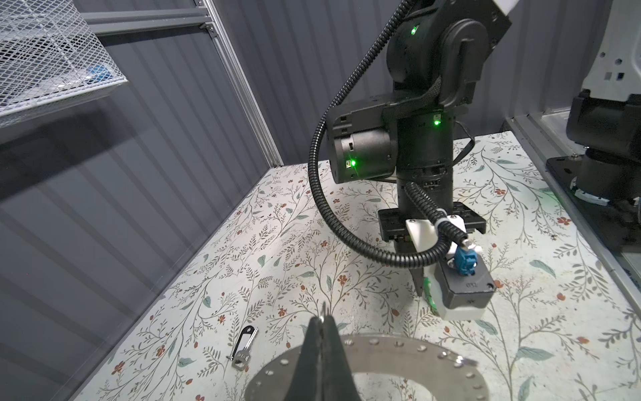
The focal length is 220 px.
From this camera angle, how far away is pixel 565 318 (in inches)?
9.36

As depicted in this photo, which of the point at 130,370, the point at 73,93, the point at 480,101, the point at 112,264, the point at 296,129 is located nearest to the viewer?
the point at 73,93

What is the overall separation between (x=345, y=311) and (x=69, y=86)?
0.497 meters

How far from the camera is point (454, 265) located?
0.175 meters

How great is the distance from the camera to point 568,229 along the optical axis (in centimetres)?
30.9

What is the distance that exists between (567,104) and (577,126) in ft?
1.170

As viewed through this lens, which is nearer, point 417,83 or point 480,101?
point 417,83

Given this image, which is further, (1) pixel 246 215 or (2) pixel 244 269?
(1) pixel 246 215

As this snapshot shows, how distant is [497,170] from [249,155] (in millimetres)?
696

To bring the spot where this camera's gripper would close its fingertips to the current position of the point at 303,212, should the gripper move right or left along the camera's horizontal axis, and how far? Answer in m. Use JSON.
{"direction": "left", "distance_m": 0.040}

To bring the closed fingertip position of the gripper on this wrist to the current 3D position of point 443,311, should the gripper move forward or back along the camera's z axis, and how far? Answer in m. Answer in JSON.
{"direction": "forward", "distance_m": 0.081}

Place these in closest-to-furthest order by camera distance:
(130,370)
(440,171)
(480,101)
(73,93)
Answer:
(440,171) → (73,93) → (130,370) → (480,101)

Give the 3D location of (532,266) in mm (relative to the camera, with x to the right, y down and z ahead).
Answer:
(271, 79, 287)

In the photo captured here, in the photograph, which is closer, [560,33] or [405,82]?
[405,82]

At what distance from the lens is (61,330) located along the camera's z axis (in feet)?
1.240

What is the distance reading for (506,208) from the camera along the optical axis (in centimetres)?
36.7

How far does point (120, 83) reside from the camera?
365 millimetres

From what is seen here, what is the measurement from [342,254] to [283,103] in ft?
1.791

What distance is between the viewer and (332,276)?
37.5 centimetres

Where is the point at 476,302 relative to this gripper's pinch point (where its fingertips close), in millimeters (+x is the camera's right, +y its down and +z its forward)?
(115, 19, 71)

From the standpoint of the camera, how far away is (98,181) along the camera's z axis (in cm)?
42.7

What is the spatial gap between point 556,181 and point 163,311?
0.741m

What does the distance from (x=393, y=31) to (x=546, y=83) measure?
0.550 m

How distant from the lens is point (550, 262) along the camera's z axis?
0.932ft

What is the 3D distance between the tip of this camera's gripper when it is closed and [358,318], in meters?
0.243

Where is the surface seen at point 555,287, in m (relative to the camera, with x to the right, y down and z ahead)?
(0.274, 0.094, 0.262)

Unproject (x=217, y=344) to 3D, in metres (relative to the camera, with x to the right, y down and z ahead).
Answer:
(-0.160, 0.208, 0.349)
